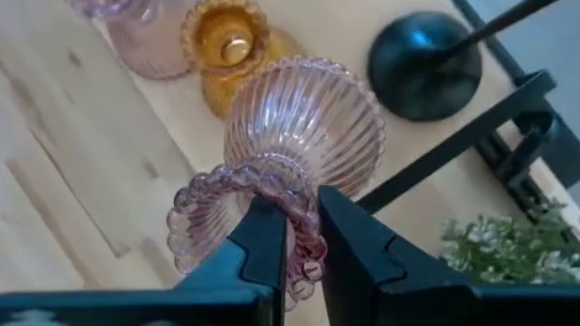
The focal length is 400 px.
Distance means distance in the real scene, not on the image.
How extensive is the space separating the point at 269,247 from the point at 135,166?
372 mm

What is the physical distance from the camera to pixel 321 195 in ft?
0.329

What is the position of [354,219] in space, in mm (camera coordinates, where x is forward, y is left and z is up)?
(86, -14, -12)

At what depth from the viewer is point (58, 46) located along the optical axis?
0.406m

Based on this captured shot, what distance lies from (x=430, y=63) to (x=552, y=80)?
0.211ft

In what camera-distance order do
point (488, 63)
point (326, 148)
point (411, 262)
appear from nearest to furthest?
point (411, 262)
point (326, 148)
point (488, 63)

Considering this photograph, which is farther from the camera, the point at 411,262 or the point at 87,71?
the point at 87,71

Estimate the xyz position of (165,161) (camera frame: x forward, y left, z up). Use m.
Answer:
(0.408, 0.128, 0.002)

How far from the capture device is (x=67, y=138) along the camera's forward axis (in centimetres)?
41.0

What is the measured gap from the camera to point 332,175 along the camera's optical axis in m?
0.129

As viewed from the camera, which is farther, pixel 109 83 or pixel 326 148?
pixel 109 83

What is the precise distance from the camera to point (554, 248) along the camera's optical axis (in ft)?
0.840

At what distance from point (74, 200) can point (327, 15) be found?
0.325 m

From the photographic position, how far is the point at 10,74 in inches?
16.07

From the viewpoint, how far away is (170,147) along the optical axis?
1.338 feet

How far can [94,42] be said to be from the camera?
406mm

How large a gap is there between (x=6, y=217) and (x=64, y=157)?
0.092 meters
